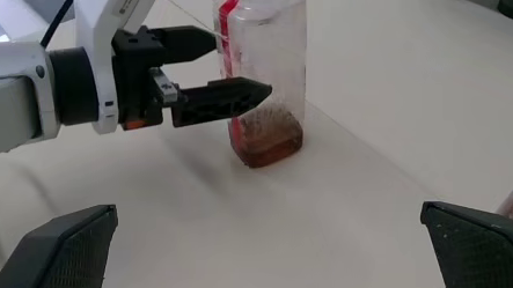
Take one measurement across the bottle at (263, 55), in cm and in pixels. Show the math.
Physical size: about 6.3 cm
Endpoints: (220, 58), (304, 54)
Size in pixels = sqrt((304 - 220)^2 + (58 - 54)^2) = 84 px
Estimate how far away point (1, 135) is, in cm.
27.0
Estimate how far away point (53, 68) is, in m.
0.282
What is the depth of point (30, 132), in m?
0.285
